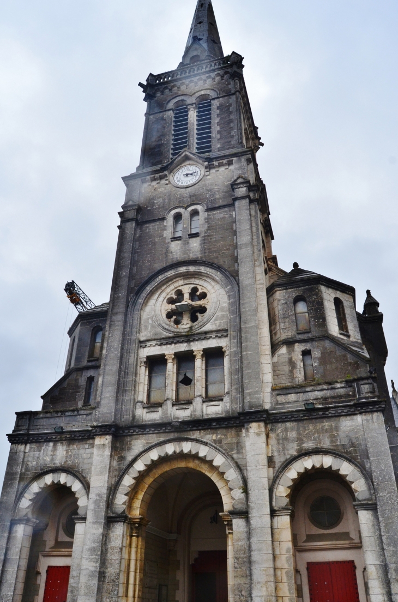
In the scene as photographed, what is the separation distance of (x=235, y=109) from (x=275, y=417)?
60.3ft

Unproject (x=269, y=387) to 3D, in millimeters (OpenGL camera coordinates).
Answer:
(2656, -3271, -18547)

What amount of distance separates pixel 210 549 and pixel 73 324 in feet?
45.1

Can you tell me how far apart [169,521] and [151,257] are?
11960mm

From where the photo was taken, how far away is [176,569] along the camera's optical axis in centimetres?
2067

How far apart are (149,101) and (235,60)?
596 cm

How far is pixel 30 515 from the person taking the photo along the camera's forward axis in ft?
62.0

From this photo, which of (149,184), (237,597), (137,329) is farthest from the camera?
(149,184)

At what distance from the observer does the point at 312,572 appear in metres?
16.8

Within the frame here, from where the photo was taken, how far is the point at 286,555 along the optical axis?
612 inches

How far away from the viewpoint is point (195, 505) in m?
21.8

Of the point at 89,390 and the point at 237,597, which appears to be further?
the point at 89,390

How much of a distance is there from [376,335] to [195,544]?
13.4 m

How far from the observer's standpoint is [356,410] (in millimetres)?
16828

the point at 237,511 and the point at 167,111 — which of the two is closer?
the point at 237,511

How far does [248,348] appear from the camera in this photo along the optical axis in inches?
763

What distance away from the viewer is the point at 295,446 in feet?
56.0

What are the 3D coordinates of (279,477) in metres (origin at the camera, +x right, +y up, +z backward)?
(2.72, -5.97, -16.70)

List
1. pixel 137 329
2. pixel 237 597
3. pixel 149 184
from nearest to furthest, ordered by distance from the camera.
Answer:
pixel 237 597, pixel 137 329, pixel 149 184

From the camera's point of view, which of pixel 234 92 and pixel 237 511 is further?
pixel 234 92

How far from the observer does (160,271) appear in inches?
910

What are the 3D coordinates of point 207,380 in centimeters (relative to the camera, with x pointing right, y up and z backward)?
(35, -329, -2031)

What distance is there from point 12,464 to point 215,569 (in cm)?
950
